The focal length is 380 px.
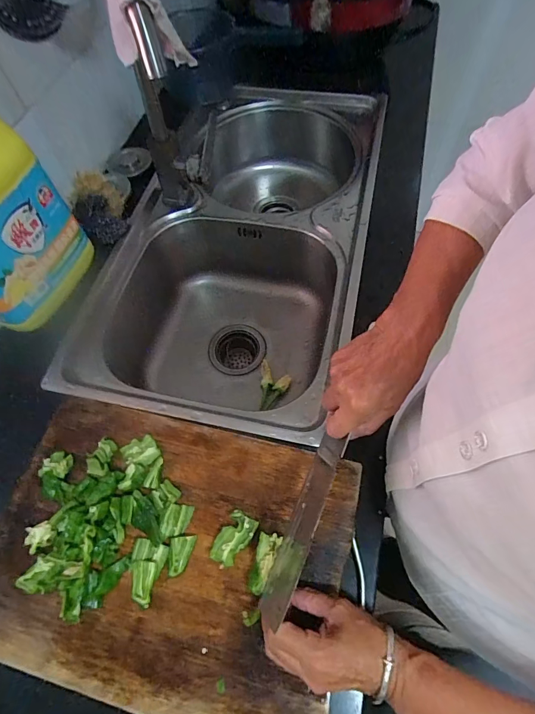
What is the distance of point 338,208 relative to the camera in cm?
64.3

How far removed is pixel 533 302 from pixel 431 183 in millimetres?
1067

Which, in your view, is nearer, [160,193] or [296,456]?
[296,456]

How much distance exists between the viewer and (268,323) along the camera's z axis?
74.6cm

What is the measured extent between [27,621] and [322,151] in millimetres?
946

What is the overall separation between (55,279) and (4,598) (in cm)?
38.4

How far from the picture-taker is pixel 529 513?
0.198m

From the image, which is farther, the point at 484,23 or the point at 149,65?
the point at 484,23

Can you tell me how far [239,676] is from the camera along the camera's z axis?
34.5 cm

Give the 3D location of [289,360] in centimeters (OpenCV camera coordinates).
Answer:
(4.2, 0.6, 71.1)

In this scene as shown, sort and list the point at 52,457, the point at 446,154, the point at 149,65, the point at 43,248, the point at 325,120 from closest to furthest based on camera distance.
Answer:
the point at 149,65
the point at 52,457
the point at 43,248
the point at 325,120
the point at 446,154

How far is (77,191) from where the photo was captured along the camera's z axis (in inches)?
22.27

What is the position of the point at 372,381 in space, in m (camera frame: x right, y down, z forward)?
(0.090, 0.021, 0.323)

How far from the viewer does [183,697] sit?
339 mm

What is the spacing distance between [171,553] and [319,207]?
0.564m

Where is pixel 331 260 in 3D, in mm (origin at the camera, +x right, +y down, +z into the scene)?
(112, -168, 653)

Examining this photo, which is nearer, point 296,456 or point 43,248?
point 296,456

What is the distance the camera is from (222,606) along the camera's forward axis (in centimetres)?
37.0

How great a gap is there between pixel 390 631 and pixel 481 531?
15.0 cm

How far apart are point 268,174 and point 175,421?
674mm

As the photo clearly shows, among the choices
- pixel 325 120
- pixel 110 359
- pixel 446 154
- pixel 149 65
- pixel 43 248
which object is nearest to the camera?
pixel 149 65

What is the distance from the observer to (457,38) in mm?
871

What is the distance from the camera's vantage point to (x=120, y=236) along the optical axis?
0.632 metres
